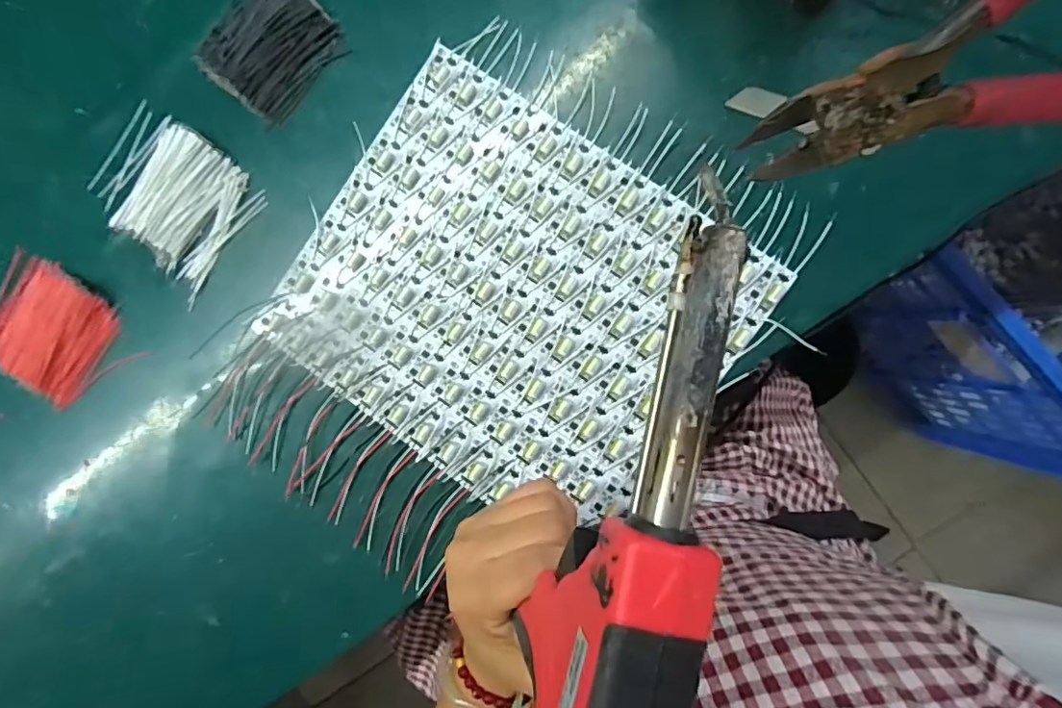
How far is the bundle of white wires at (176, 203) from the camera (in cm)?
39.4
